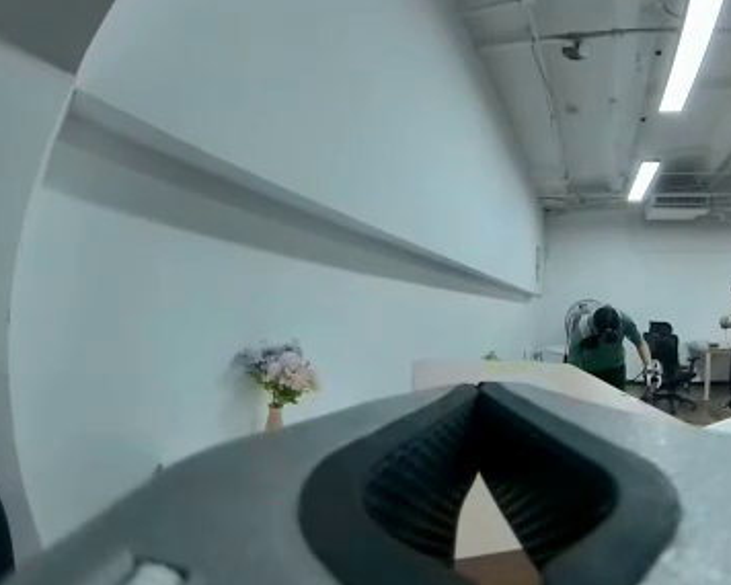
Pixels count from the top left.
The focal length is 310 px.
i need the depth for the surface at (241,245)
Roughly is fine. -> 0.94 metres
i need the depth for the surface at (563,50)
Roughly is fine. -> 1.33 metres
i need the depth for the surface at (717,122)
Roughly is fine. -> 1.57 metres
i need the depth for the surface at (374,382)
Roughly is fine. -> 1.47 metres
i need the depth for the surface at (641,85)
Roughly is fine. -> 1.53 metres
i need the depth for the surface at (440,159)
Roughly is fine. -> 1.47 metres
